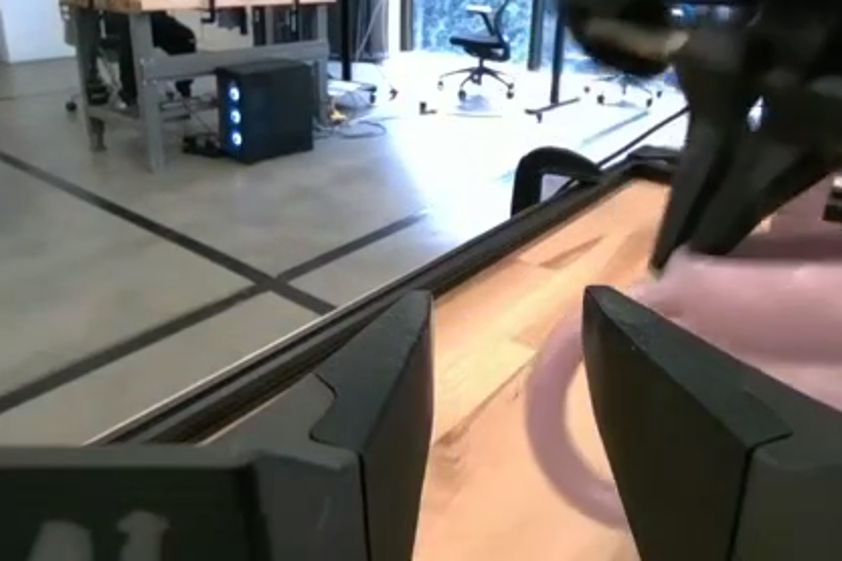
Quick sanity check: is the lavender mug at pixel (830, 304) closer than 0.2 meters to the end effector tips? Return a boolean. True
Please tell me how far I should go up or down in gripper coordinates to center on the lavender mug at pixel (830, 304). Down by 0.031 meters
